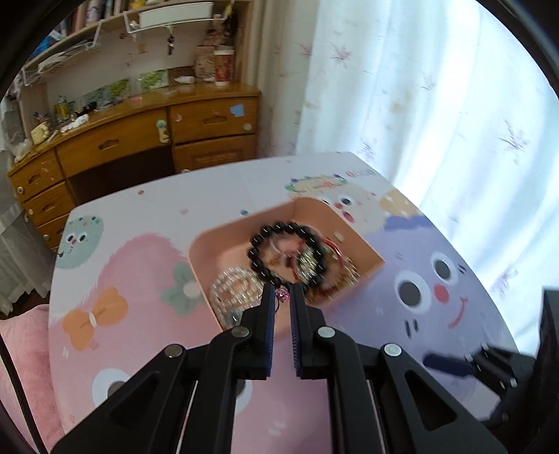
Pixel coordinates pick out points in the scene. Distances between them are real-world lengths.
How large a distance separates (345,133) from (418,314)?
0.470 m

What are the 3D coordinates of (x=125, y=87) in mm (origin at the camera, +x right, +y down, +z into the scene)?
(-838, -820, 727)

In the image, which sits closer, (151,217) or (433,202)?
(151,217)

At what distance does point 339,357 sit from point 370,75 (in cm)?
56.9

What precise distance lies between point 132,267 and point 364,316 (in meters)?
0.287

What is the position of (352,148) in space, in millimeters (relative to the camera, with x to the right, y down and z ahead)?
(195, -233, 511)

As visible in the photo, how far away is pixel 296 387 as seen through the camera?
0.163 metres

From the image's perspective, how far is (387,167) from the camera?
42.5cm

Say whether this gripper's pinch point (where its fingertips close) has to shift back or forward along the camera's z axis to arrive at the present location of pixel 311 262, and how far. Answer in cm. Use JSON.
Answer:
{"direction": "forward", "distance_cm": 9.3}

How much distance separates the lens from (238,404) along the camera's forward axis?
147 mm

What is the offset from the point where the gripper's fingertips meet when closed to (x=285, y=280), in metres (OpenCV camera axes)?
(0.007, 0.011, 0.091)

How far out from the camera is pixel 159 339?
17.6cm

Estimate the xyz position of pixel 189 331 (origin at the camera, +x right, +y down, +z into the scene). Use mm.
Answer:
(-89, 96, 188)

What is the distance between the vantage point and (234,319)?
193mm

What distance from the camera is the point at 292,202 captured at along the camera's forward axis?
10.55 inches

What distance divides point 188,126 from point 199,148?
0.104 m

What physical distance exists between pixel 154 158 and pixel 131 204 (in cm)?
51.1

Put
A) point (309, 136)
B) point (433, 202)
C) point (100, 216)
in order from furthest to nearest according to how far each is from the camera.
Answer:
point (309, 136)
point (433, 202)
point (100, 216)

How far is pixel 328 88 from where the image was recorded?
16.79 inches

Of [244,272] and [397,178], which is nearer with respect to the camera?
[244,272]

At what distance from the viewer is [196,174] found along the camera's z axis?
0.365 metres

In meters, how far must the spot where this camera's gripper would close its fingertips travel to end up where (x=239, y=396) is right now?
0.117

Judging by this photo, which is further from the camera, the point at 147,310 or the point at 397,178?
the point at 397,178

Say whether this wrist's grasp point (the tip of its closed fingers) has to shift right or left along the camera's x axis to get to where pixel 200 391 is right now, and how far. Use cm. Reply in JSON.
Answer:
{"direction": "left", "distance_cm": 2.2}

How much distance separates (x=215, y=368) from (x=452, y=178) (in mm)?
424

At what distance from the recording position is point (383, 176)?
17.61 inches

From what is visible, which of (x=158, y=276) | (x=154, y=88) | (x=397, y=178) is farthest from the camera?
(x=154, y=88)
